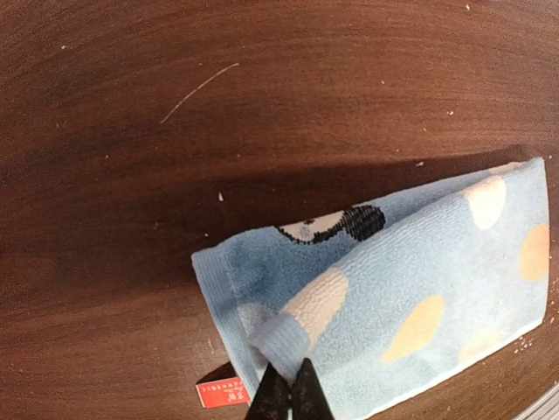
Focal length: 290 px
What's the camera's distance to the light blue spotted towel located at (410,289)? 14.9 centimetres
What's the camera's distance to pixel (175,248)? 15.2 centimetres
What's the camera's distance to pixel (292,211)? 16.0 centimetres
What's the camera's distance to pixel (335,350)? 14.1 centimetres
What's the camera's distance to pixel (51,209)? 13.9 centimetres
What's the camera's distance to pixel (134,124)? 14.5 centimetres
